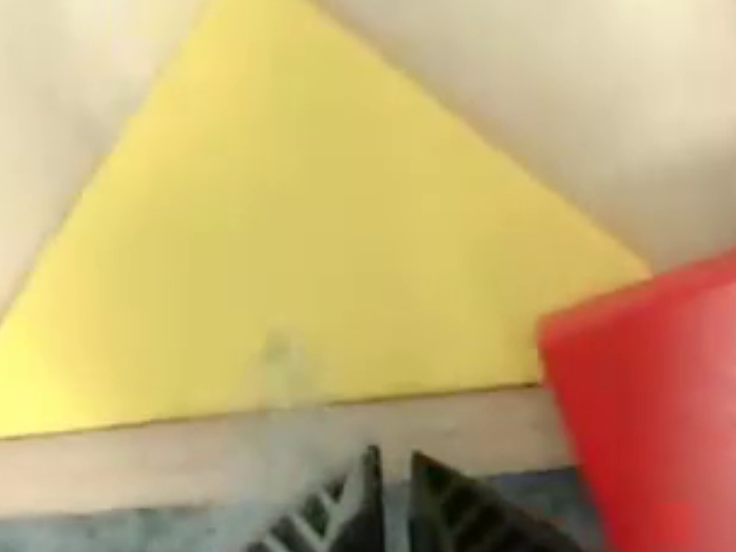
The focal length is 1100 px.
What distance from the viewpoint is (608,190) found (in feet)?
0.400

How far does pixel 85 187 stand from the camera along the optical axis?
0.132m

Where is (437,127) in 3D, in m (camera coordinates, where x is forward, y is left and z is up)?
(0.121, -0.008, 0.016)

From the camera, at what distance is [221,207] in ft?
0.415

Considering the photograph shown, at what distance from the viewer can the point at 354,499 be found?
0.113m

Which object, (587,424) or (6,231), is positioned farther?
(6,231)

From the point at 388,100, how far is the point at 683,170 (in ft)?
0.110

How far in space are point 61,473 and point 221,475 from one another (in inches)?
0.76

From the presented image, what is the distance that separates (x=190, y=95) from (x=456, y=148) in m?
0.030

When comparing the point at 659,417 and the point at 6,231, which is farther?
the point at 6,231

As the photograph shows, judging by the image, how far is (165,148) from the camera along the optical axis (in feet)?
0.414

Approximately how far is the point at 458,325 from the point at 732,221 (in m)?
0.033

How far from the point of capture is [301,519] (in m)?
0.108

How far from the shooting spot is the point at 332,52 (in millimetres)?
121

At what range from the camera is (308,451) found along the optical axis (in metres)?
0.128

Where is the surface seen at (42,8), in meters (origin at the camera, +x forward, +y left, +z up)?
(0.130, 0.036, 0.030)

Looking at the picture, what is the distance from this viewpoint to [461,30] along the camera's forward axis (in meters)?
0.123

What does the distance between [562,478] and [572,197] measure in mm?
32

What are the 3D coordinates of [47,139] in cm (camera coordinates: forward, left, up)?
(13.3, 3.7, 1.6)
